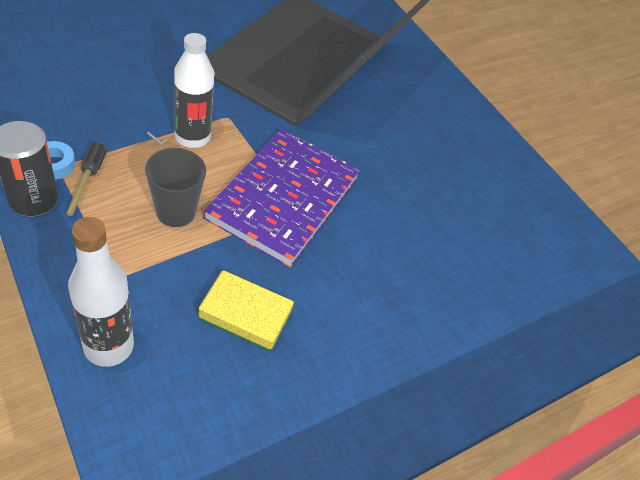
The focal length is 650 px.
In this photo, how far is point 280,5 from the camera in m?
1.265

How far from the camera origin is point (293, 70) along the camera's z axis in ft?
3.770

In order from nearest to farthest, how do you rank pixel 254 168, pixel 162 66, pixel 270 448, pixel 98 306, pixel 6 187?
pixel 98 306 → pixel 270 448 → pixel 6 187 → pixel 254 168 → pixel 162 66

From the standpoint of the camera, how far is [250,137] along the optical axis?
3.436ft

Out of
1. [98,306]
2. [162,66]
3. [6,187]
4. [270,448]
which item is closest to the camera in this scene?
[98,306]

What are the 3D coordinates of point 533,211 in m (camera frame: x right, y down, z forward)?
(0.346, -0.046, 1.057)

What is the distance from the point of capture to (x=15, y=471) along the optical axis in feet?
4.418

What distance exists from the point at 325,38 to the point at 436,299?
22.75 inches

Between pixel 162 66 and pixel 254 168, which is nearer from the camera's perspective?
pixel 254 168

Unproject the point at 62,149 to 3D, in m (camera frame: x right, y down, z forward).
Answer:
(-0.377, -0.133, 0.937)

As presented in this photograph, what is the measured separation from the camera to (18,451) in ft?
4.499

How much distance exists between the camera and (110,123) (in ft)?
3.320

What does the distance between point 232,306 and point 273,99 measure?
0.427 metres

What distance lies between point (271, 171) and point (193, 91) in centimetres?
16.5

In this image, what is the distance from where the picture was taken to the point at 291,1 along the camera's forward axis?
1.280m

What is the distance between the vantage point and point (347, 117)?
3.667 feet

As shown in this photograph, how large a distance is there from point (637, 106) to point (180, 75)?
2183mm

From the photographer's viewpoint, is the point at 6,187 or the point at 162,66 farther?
the point at 162,66

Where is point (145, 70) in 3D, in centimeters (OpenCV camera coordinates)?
(-29.9, -29.1, 110.1)

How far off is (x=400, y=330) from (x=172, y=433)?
0.326 metres

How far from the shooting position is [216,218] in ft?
3.007

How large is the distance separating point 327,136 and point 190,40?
29.2cm

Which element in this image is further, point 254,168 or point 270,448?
point 254,168
